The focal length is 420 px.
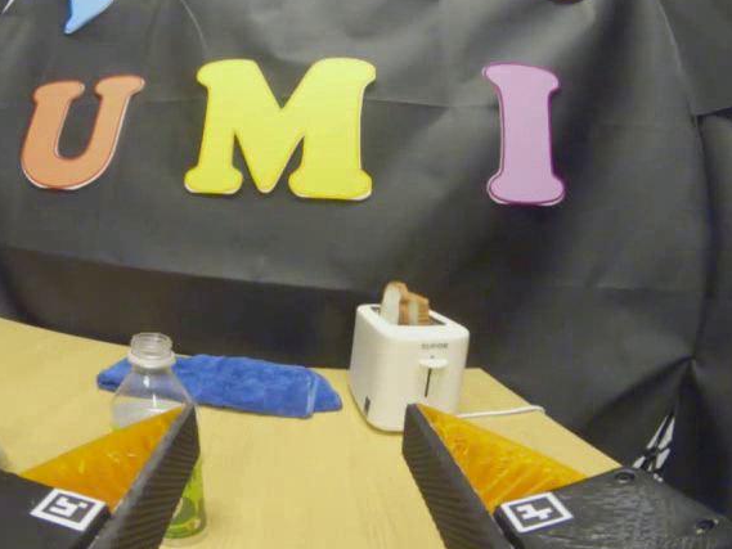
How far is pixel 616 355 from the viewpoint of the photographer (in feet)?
2.291

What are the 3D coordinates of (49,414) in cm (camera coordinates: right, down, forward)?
(-39.8, 22.7, 39.2)

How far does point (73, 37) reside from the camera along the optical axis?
0.745m

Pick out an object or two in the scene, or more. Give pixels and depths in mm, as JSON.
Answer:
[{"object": "tabletop", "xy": [305, 516], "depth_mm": 327}, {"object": "bottle", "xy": [155, 403], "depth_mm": 234}]

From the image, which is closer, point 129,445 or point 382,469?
point 129,445

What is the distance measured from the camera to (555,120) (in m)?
0.680

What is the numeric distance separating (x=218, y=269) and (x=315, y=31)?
1.988 ft

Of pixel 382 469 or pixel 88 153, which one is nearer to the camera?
pixel 382 469

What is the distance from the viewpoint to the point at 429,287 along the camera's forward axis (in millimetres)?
740

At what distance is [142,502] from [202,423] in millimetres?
471

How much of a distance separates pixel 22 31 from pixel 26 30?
0.068 ft

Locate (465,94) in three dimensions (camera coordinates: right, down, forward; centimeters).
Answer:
(20.3, -38.5, 71.1)

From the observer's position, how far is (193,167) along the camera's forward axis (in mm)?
740

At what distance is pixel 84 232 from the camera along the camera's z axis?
73.9 centimetres

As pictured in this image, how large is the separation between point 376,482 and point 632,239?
65.5 cm

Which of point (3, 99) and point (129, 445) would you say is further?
point (3, 99)

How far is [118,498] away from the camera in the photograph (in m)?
0.076

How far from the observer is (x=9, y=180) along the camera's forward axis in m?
0.740
